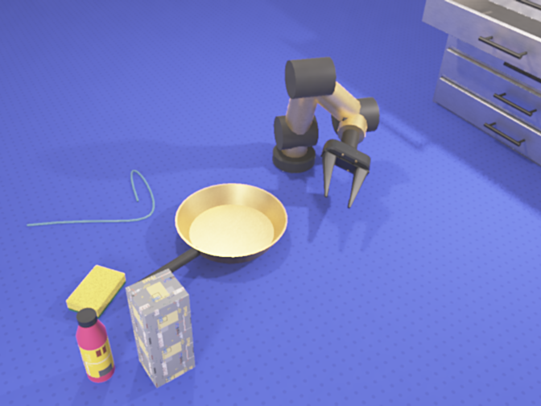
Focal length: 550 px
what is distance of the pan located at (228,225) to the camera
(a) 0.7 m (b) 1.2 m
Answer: (b) 1.2 m
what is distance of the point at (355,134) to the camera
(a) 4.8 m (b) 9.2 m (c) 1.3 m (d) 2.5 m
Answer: (c) 1.3 m
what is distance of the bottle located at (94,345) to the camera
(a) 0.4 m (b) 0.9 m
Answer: (b) 0.9 m
